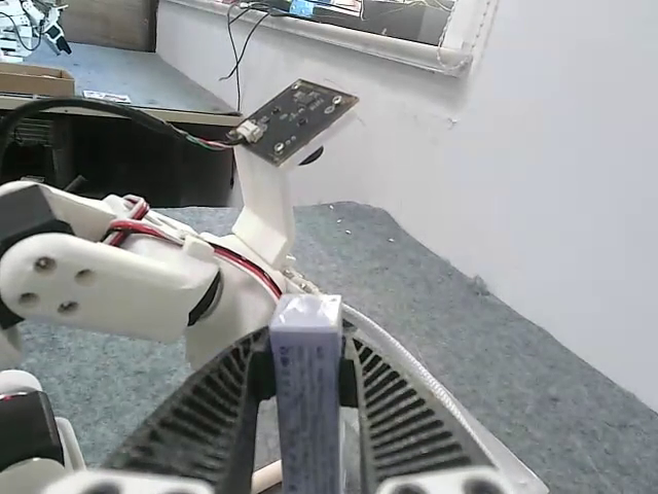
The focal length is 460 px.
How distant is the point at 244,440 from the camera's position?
0.093 metres

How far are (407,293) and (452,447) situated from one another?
46.8 centimetres

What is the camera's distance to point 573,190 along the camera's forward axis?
49.5 cm

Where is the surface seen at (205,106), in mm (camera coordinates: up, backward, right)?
(372, -1227, -353)

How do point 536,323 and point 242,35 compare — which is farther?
point 242,35

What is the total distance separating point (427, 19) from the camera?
2.229 feet

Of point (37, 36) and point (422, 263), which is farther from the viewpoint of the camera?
point (37, 36)

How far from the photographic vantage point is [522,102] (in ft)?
1.776

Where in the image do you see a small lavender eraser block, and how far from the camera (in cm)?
[306, 402], 12.1 cm

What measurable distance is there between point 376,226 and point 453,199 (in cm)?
12.7

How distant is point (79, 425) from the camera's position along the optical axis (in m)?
0.300

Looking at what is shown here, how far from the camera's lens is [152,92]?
49.83 inches

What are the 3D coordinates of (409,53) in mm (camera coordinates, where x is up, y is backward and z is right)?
(277, -662, 101)

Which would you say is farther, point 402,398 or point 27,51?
point 27,51

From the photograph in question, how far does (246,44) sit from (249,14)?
2.69 inches

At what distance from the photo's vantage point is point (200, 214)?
2.034 feet

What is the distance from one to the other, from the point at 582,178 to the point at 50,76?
1.147 meters

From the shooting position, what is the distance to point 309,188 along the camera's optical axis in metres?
0.950
